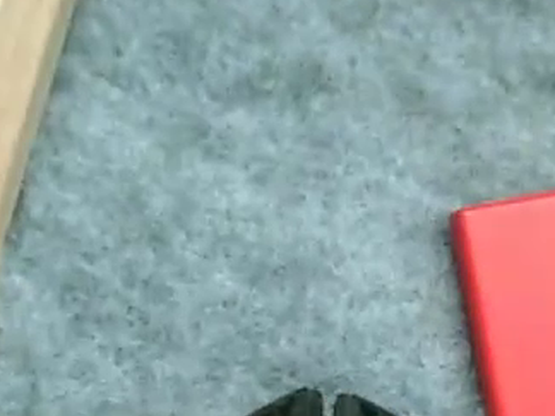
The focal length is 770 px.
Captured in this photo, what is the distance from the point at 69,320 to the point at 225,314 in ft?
0.100

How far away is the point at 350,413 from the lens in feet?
0.401

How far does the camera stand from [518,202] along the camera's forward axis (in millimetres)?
150

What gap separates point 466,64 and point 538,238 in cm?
3.8

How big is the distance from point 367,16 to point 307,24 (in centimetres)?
1.2

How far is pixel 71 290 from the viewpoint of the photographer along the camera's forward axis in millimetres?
158

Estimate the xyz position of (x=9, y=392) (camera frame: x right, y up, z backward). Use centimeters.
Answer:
(-5.3, -3.7, -16.1)

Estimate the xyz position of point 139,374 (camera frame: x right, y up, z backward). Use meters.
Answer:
(-0.028, -0.034, -0.159)

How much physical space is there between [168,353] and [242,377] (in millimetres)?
16

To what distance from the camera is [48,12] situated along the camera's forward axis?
148 millimetres

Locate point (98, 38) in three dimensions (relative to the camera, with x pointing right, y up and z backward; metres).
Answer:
(-0.034, 0.032, -0.157)

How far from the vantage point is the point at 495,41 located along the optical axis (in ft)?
0.507

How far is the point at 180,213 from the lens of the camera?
157mm

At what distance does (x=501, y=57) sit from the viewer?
15.5cm

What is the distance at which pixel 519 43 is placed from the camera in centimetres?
15.4

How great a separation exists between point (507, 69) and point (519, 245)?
0.036m

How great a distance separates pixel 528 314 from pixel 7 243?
0.104m

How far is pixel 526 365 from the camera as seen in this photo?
0.494ft
